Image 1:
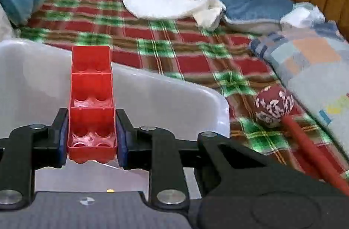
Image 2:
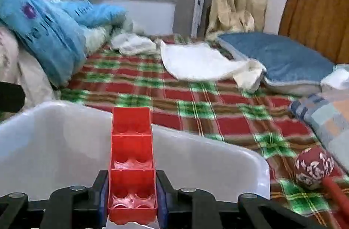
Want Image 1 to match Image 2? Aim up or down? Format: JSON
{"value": "up"}
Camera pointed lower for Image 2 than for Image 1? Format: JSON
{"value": "no"}
